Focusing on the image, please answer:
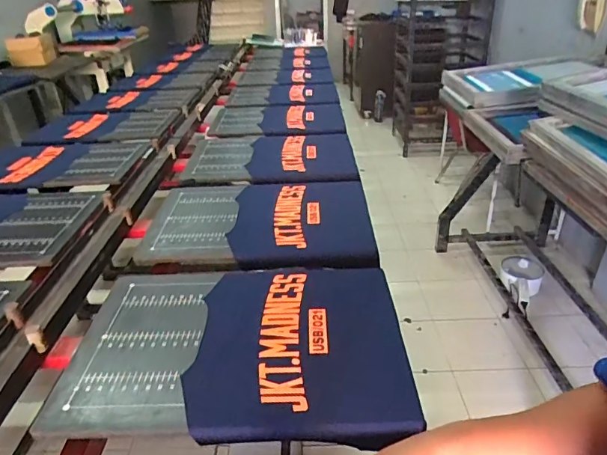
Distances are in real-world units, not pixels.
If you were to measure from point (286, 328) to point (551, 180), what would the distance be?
95.8 centimetres

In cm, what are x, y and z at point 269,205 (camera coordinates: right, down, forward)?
(-10.3, -6.7, 138.1)

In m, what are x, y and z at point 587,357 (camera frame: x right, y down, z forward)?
(1.291, 0.589, 2.048)

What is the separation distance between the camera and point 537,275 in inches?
94.47

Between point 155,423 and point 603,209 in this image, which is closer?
point 155,423

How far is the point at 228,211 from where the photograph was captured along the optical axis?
136.4 cm

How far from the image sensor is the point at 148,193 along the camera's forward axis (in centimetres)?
138.9

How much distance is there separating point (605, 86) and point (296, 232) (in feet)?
3.27

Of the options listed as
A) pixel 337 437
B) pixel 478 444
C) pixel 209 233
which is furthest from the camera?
pixel 209 233

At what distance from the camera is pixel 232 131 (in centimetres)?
215.5

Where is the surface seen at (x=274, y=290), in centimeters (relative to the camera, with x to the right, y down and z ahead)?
(-6.4, 14.0, 99.5)

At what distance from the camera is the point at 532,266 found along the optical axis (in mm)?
2434

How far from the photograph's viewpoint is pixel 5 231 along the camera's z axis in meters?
1.31

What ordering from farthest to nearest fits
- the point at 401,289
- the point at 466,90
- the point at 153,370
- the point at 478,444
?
the point at 401,289 → the point at 466,90 → the point at 153,370 → the point at 478,444

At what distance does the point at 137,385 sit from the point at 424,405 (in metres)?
1.25

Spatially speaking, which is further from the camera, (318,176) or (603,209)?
(318,176)

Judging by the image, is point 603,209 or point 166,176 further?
point 166,176

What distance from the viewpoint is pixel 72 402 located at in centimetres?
74.4

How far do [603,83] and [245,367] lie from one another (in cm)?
130.2

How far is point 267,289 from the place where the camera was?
3.283 feet

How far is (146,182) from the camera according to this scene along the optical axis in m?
1.40

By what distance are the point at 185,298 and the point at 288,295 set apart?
0.721ft

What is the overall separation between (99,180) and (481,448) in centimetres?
162.1
